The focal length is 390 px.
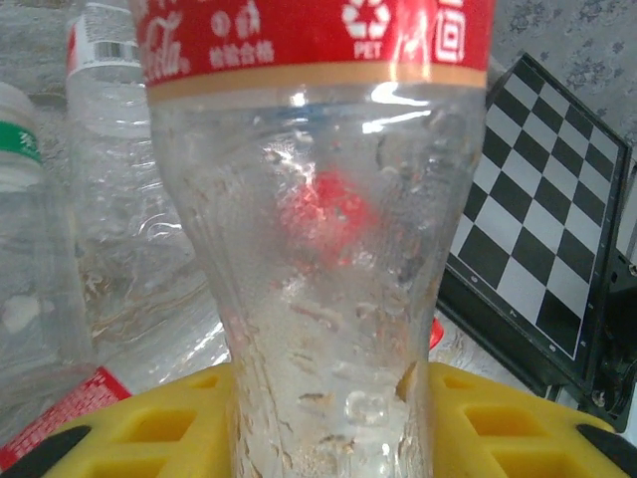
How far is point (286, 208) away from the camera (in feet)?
0.20

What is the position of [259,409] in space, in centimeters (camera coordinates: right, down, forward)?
(-1.1, 2.9, 6.7)

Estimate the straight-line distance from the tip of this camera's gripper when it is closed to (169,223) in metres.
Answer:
0.14

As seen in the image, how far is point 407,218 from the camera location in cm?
6.7

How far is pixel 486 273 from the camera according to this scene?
29.3 cm

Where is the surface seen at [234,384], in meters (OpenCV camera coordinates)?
(-0.017, 0.028, 0.076)

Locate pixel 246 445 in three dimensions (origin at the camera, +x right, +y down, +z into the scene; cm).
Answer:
(-1.4, 3.6, 6.8)

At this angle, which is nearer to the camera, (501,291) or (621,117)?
(501,291)

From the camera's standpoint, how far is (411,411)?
7.0cm

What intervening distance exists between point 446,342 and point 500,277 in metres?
0.07

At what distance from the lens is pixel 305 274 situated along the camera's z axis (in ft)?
0.21

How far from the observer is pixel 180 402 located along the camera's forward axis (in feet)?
0.23

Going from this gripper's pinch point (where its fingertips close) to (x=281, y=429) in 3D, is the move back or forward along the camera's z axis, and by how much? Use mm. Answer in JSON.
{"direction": "back", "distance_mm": 27}

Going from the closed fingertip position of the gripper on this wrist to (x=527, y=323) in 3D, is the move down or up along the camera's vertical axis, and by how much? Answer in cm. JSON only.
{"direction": "down", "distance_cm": 2.7}

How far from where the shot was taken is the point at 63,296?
0.708ft

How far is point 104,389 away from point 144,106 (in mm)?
151

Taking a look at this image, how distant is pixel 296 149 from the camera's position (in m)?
0.06

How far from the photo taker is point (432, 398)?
2.99 inches

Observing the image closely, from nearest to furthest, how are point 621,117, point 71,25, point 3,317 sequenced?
point 3,317, point 71,25, point 621,117

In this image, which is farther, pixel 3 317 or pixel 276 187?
pixel 3 317

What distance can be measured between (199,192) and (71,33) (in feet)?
0.75

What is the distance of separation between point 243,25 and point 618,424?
0.41 meters

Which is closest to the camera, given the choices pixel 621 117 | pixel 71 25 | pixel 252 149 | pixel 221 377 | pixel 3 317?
pixel 252 149

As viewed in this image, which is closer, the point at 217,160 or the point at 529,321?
the point at 217,160

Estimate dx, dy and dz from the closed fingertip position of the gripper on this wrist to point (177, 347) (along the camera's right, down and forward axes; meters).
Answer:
(-0.087, 0.028, 0.135)
